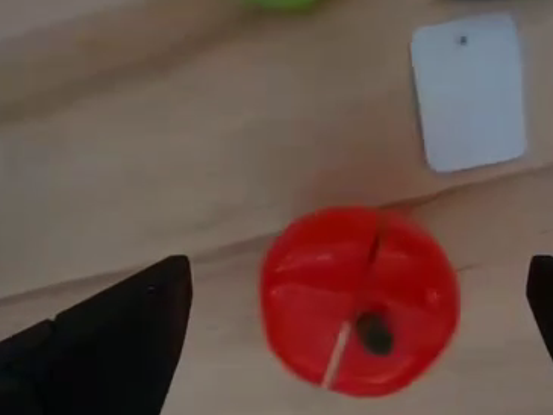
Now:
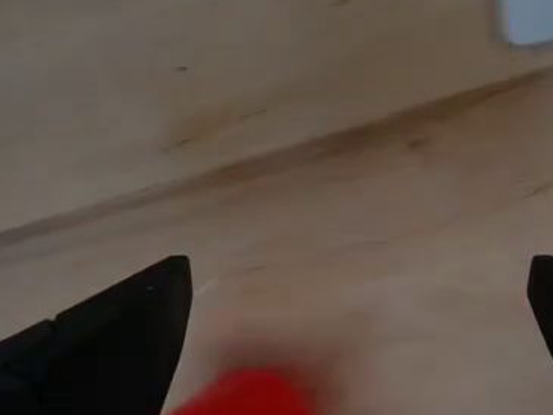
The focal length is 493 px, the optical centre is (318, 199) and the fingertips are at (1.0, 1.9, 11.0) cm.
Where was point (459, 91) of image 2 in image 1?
[399, 200]
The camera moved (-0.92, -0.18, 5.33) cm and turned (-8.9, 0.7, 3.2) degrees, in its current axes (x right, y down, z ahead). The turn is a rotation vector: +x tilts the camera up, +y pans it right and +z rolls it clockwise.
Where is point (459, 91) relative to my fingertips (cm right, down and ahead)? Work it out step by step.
Same point in image 1: (399, 200)
Lens distortion: small
With the camera's turn undone = (399, 200) rotated by (8.9, -0.7, -3.2) degrees = (392, 118)
Disparity in x = 392 - 459 = -67 px
Pixels from centre = 392 - 318 = 74 px
Depth = (focal length × move right - pixels from centre × move ahead) / disparity = (493 × (-0.92) - 74 × 5.33) / (-67) = (-453.56 - 394.42) / (-67) = -847.98 / (-67) = 12.7 cm
Right of the camera = (x - centre x) × depth / focal length = (459 - 318) × 12.7 / 493 = 3.6 cm
Down from the camera = (y - centre y) × depth / focal length = (91 - 199) × 12.7 / 493 = -2.8 cm
From the fingertips = (right, down, depth) - fingertips = (3.6, -2.8, 12.7) - (1.0, 1.9, 11.0) = (2.6, -4.7, 1.7) cm
Is that point where the fingertips would close? no
